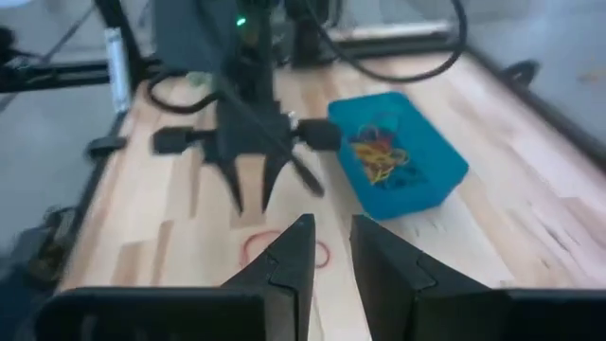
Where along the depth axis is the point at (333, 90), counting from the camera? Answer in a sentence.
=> In camera coordinates, the point at (333, 90) has a depth of 0.607 metres.
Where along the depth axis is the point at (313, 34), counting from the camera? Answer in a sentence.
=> In camera coordinates, the point at (313, 34) has a depth of 0.647 metres.
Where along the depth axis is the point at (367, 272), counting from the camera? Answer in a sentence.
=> In camera coordinates, the point at (367, 272) has a depth of 0.086 metres.
